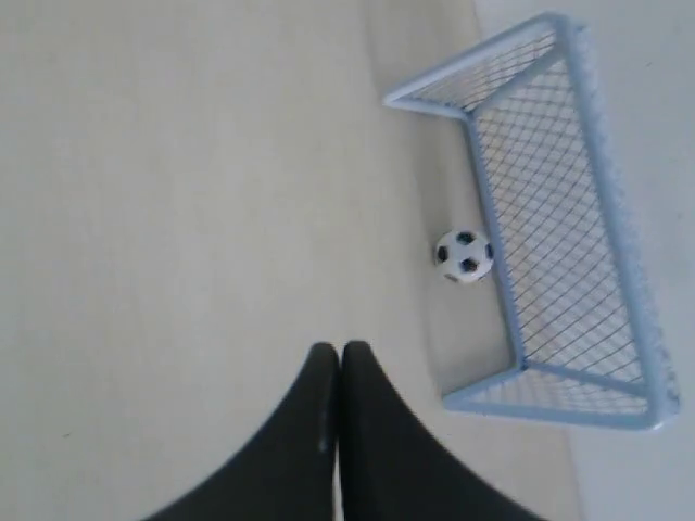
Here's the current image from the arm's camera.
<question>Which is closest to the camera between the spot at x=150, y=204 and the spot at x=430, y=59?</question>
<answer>The spot at x=150, y=204 is closest.</answer>
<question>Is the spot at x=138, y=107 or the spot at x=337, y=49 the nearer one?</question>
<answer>Looks like the spot at x=138, y=107.</answer>
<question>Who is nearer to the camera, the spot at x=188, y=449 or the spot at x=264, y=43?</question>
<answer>The spot at x=188, y=449 is closer.</answer>
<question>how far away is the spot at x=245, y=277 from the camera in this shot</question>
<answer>Depth: 25.1 centimeters.</answer>
